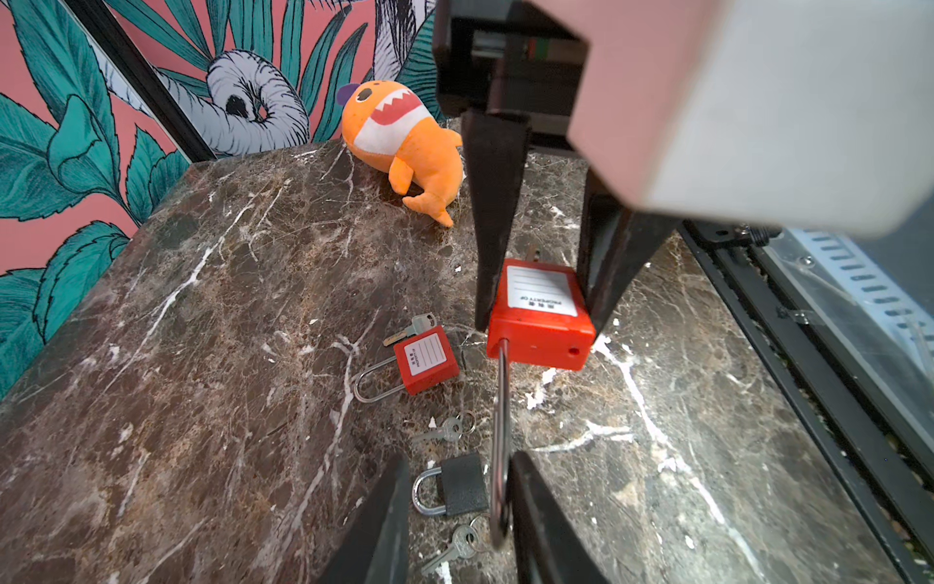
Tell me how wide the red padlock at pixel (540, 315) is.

3.7 centimeters

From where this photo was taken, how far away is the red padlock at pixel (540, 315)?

12.4 centimeters

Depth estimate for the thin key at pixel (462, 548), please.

20.6 centimeters

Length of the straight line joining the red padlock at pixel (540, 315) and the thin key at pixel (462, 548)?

16.9 centimeters

